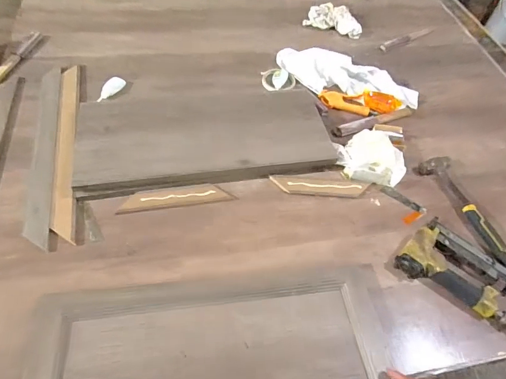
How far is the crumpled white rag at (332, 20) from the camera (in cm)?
112.7
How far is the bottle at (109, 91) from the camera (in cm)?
86.2
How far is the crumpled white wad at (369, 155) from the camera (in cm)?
78.4
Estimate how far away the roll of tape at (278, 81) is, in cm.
94.6
